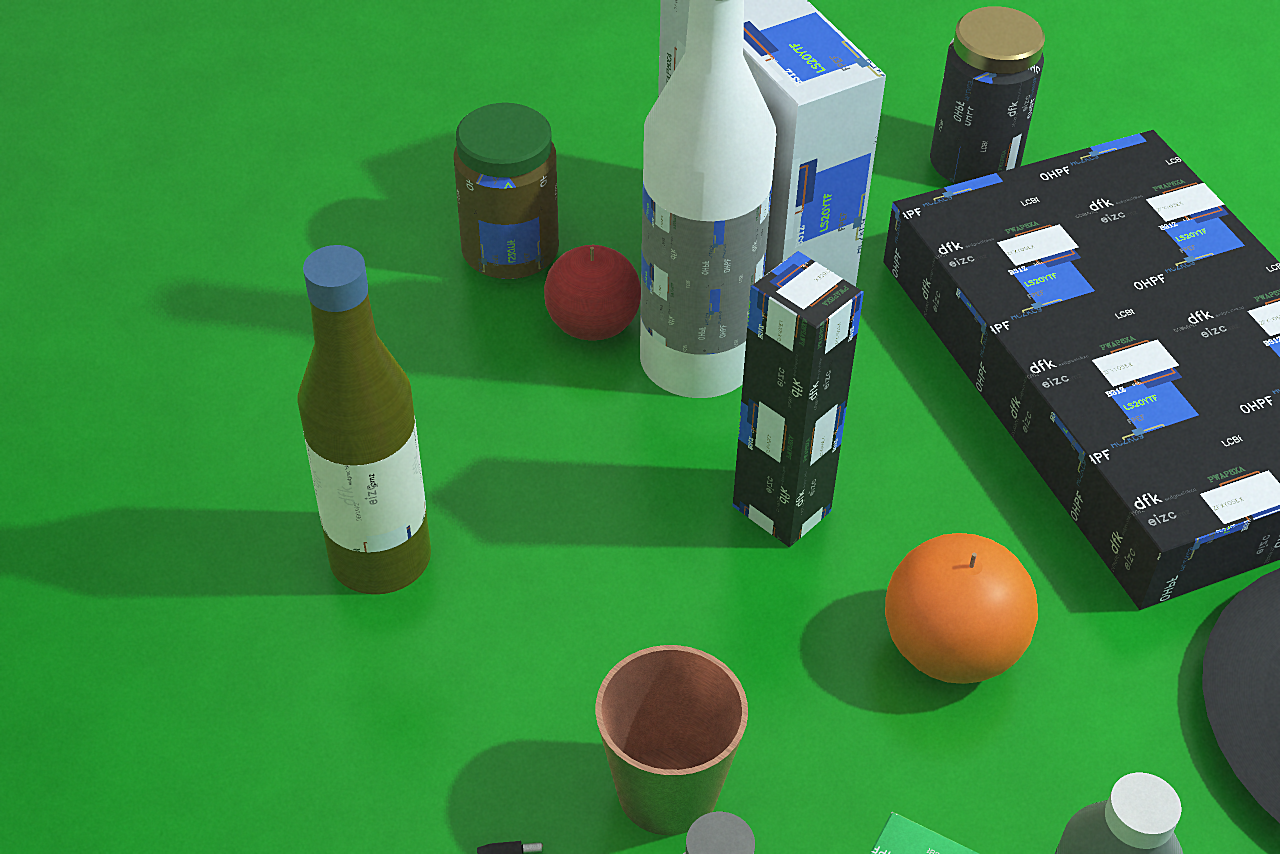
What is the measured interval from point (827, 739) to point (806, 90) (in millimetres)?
366

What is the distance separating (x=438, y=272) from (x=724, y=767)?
1.515 feet

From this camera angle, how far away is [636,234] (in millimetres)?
1225

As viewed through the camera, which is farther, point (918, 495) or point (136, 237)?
point (136, 237)

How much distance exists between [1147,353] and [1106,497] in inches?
4.46

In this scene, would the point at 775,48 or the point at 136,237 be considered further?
the point at 136,237

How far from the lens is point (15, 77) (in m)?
1.333

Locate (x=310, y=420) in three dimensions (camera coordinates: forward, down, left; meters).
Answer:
(0.918, -0.003, 0.172)

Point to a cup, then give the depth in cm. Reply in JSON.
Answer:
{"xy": [670, 731], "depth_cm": 93.8}

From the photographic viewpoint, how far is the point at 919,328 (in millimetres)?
1167

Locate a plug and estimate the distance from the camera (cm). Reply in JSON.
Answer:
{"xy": [511, 848], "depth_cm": 90.1}

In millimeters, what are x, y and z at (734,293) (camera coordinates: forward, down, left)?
(1060, -80, -57)

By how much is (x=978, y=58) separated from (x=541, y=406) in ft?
1.235

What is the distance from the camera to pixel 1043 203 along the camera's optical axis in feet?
3.829

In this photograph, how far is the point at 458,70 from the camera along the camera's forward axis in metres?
1.346

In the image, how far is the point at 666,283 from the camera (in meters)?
1.058

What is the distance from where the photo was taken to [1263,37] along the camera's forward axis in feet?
4.550

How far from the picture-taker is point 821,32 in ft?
3.429

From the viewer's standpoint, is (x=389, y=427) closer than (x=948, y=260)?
Yes
